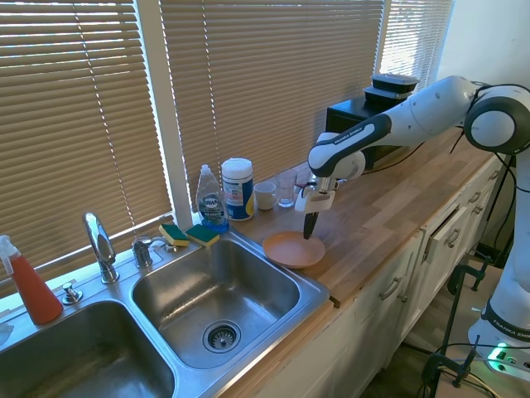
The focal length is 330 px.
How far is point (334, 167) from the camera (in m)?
0.90
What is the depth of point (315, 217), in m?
1.09
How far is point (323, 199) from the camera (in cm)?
108.7
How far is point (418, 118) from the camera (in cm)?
74.9
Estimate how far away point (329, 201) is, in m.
1.13
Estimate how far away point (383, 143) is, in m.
0.81
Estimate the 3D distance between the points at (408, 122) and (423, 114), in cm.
3.6
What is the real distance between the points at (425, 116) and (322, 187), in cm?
37.4
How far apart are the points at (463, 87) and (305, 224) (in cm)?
58.1
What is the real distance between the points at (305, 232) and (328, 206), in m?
0.12
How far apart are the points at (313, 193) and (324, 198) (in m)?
0.10
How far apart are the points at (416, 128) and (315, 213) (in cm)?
42.7
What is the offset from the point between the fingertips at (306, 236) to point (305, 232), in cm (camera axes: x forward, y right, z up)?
-0.9, -0.7, 1.5
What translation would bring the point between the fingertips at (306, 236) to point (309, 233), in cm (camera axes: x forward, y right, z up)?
-1.8, 0.6, 1.3
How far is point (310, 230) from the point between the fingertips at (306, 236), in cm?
3.0
